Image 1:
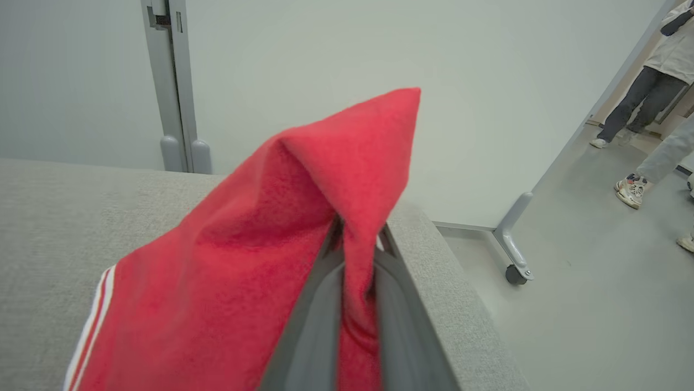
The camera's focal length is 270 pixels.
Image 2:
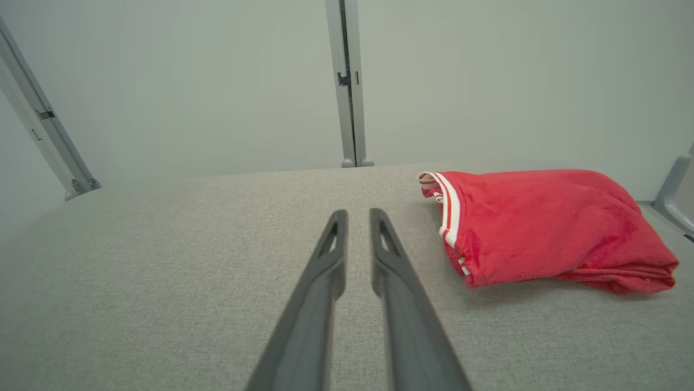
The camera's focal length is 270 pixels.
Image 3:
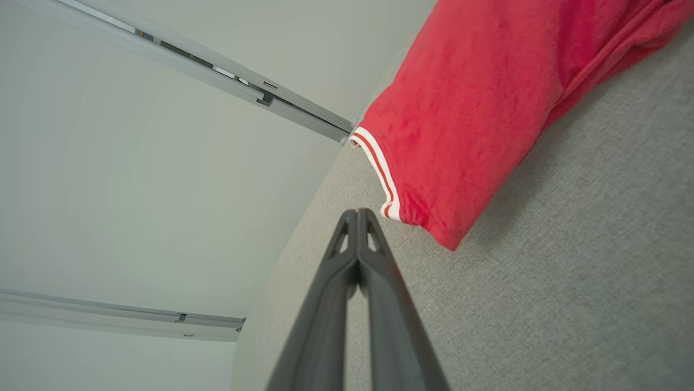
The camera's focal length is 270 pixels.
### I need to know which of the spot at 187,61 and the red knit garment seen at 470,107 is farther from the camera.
The spot at 187,61.

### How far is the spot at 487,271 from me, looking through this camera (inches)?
7.5 in.

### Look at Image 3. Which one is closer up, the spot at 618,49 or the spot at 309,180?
The spot at 618,49.

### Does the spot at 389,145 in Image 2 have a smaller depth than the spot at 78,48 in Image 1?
No.

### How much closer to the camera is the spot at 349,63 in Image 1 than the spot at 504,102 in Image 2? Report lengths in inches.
6.6 in.

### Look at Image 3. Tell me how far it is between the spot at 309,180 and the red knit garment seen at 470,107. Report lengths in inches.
30.6 in.

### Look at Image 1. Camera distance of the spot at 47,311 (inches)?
7.3 in.

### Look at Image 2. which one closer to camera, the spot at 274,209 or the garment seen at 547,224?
The garment seen at 547,224.

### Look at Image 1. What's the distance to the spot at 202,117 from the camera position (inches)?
24.6 in.

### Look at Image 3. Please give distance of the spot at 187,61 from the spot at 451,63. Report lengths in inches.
26.3 in.

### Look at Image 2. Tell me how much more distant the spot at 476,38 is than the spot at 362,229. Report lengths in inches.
13.2 in.

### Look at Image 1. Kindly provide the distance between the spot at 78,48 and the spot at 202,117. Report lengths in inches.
9.9 in.

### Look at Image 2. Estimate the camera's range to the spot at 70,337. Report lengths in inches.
10.5 in.

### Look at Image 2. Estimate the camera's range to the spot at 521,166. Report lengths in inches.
19.5 in.

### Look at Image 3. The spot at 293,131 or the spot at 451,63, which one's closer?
The spot at 451,63.

